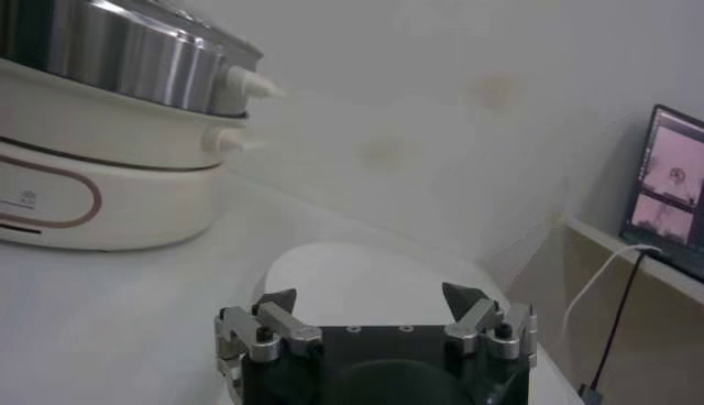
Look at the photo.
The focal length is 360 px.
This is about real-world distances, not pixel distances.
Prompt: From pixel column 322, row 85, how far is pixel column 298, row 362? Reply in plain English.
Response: Straight-line distance, pixel column 322, row 85 to pixel column 298, row 362: 617 millimeters.

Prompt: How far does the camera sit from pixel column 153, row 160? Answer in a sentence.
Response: The camera's distance to pixel column 153, row 160 comes out to 324 millimeters.

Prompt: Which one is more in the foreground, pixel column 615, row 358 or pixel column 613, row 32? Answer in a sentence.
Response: When pixel column 615, row 358 and pixel column 613, row 32 are compared by distance to the camera, the closer is pixel column 615, row 358.

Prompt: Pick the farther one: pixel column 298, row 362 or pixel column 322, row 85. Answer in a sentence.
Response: Between pixel column 298, row 362 and pixel column 322, row 85, the greater distance from the camera belongs to pixel column 322, row 85.

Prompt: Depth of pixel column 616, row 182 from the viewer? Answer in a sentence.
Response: The z-distance from the camera to pixel column 616, row 182 is 718 millimeters.

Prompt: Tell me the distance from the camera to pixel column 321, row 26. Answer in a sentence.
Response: Along the camera's viewing axis, pixel column 321, row 26 is 663 millimeters out.

